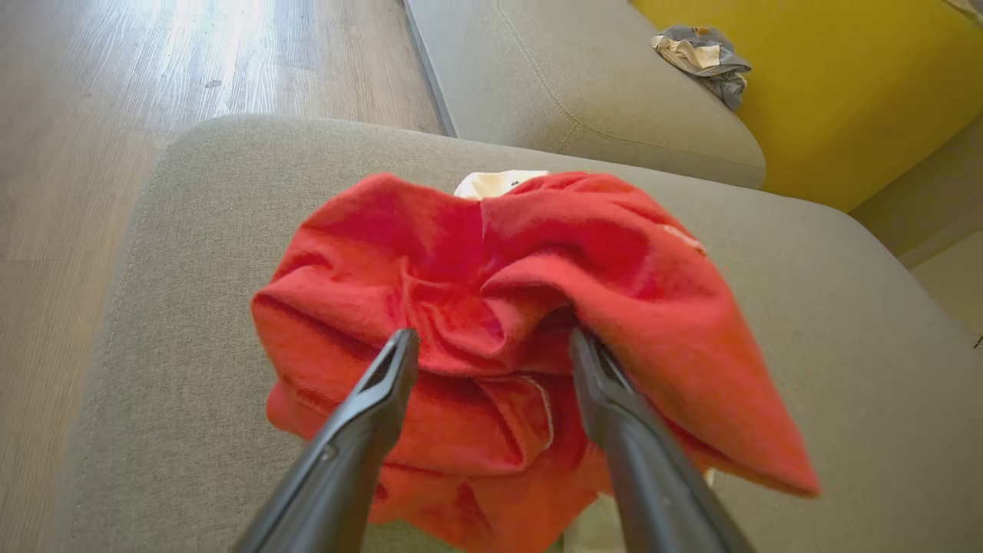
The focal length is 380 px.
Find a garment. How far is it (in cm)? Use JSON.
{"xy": [694, 48], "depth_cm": 69.2}
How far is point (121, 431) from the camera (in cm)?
16.5
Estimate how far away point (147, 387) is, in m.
0.175
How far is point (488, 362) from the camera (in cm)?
11.4
